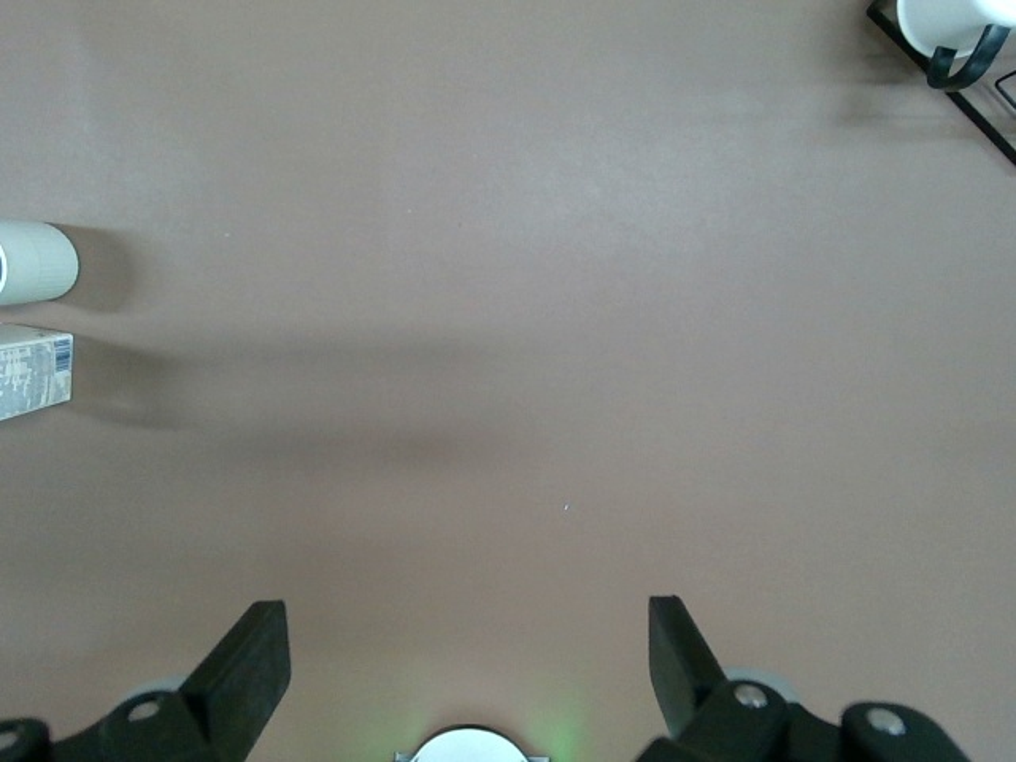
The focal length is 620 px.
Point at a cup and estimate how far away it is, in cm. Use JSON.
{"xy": [37, 253], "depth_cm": 55.2}
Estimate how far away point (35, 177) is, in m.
0.599
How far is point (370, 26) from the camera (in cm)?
56.2
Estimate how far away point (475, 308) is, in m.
0.618
